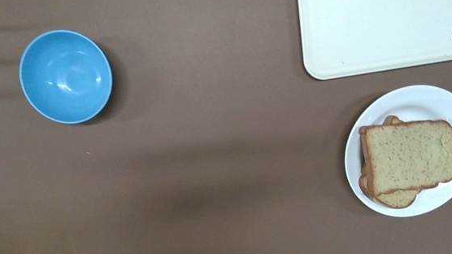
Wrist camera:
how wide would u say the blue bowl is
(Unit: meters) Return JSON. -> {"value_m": 0.133}
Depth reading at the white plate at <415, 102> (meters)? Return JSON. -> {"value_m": 0.510}
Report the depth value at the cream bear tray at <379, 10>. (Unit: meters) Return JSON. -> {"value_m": 0.496}
